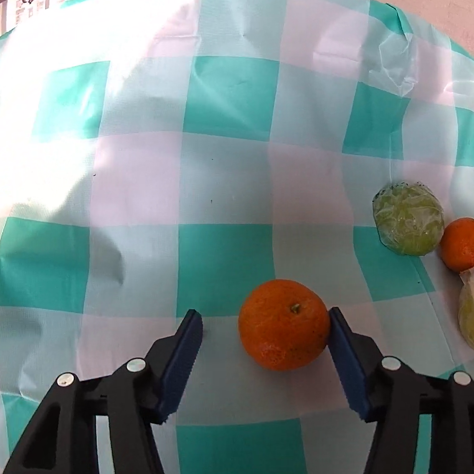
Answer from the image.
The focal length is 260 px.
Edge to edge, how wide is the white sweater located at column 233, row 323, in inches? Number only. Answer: Not in this picture
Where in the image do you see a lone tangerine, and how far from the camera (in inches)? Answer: column 284, row 324, 3.9 inches
